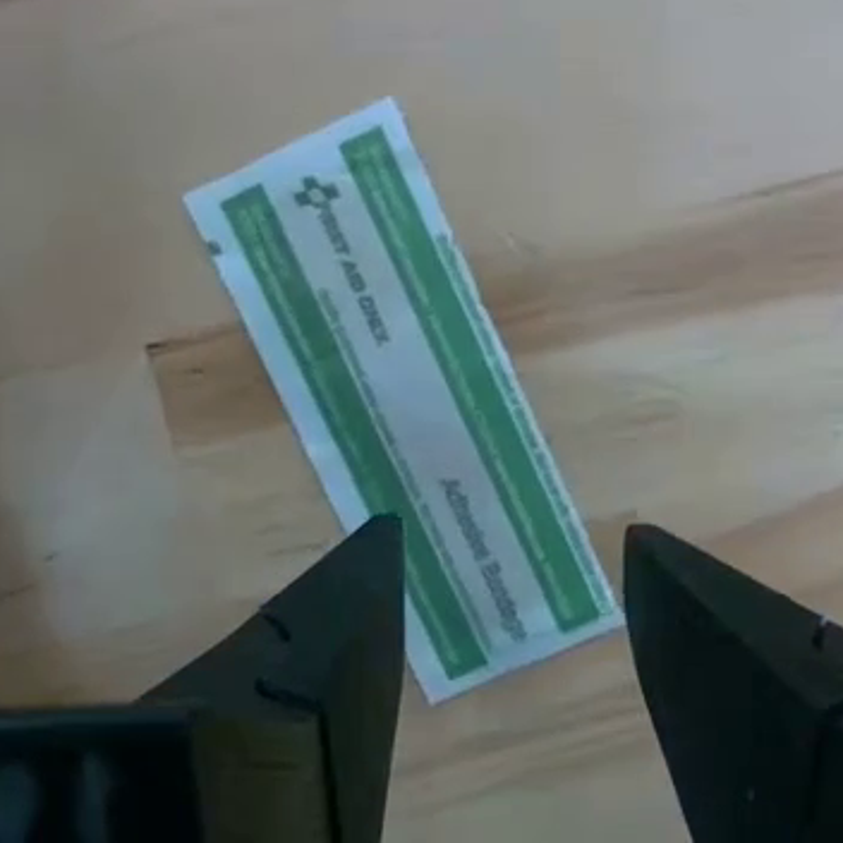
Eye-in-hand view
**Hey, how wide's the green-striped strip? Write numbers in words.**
Four centimetres.

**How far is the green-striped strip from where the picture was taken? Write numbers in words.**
Twelve centimetres.

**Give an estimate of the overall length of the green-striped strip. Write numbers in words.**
Nine centimetres.

